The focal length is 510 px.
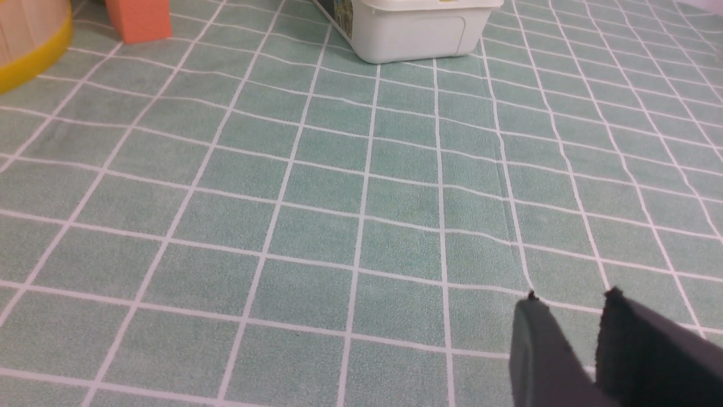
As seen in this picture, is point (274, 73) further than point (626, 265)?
Yes

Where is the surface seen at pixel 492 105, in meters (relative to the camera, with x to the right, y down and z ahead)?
(0.098, -0.087, 0.418)

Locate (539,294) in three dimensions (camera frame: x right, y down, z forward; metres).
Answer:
(0.091, 0.045, 0.280)

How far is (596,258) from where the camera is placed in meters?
0.310

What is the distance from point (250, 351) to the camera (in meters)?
0.224

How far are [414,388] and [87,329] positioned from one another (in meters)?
0.142

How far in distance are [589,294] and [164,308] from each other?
222 millimetres

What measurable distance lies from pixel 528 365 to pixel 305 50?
382 millimetres

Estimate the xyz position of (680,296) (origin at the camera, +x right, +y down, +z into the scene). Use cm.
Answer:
(18.0, 4.9, 30.0)

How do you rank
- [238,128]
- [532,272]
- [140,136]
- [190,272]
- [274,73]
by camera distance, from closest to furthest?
[190,272]
[532,272]
[140,136]
[238,128]
[274,73]

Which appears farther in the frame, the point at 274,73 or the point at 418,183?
the point at 274,73

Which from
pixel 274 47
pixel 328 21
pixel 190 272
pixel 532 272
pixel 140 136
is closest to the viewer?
pixel 190 272

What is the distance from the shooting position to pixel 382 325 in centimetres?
24.6

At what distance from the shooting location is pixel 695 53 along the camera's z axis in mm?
587

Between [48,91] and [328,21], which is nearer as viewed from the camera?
[48,91]

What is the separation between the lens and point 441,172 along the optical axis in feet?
1.122

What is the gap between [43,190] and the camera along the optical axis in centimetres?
26.9

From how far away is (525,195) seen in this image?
0.341 metres

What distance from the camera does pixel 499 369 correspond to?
0.241 m

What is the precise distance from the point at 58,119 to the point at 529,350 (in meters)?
0.319

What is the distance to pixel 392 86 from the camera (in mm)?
411

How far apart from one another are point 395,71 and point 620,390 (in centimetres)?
36.4

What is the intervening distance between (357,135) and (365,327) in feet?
0.507
